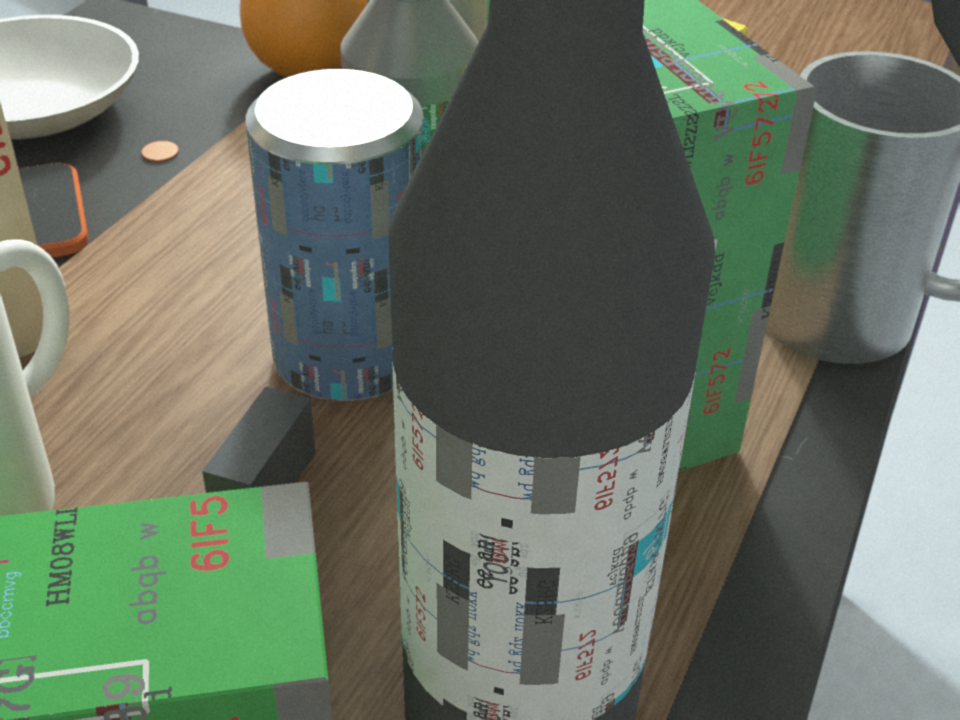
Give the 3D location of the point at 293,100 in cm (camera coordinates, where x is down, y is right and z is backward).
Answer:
(-9.7, -7.0, -46.9)

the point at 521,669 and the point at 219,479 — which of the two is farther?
the point at 219,479

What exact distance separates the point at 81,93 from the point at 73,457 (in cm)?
29.9

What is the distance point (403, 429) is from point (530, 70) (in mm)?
102

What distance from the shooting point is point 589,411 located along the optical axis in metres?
0.278

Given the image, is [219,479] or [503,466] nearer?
[503,466]

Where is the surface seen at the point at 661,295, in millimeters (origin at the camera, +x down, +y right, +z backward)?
(-14, 39, -268)

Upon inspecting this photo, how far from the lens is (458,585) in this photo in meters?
0.324

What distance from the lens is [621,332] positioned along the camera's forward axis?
26.6 cm

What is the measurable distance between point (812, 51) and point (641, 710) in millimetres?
503

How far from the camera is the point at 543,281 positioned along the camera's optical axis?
0.260 meters

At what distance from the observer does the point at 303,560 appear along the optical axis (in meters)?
0.371

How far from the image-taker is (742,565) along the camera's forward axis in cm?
46.1

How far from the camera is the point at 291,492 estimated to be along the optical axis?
0.392 metres

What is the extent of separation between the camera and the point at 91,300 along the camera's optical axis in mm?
572

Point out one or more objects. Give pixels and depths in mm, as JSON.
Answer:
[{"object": "can", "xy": [331, 224], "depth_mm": 460}]

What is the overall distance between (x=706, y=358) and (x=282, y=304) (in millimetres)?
167

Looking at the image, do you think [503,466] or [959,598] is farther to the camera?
[959,598]
